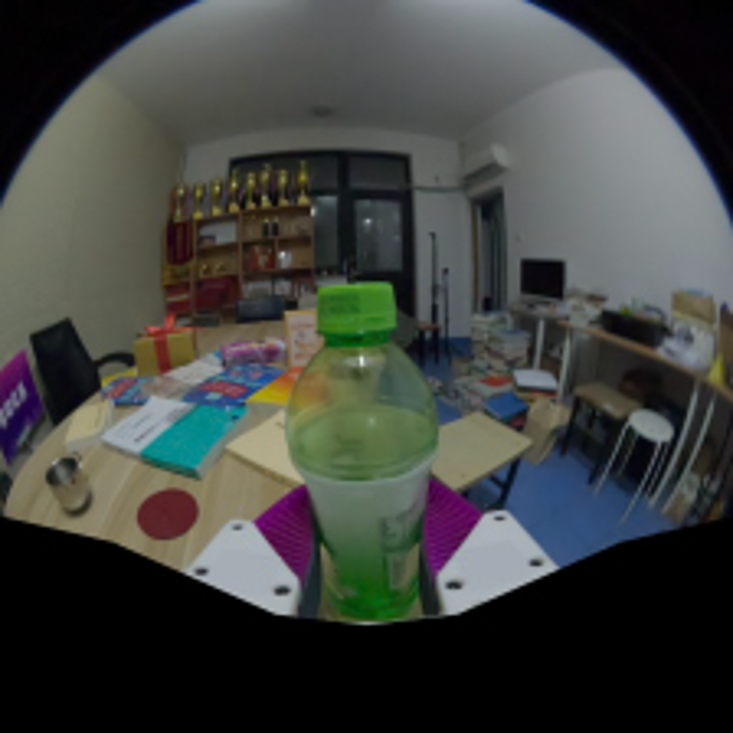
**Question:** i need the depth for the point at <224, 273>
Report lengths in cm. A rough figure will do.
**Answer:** 270 cm, roughly.

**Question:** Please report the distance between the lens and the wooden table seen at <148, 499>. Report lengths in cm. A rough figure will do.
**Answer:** I'd estimate 24 cm.

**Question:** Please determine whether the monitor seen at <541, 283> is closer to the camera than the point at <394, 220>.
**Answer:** Yep.

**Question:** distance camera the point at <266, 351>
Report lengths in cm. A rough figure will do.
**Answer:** It's about 78 cm away.

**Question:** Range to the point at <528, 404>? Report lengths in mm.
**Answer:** I'd estimate 1518 mm.

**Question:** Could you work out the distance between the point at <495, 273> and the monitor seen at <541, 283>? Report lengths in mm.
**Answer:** approx 1318 mm

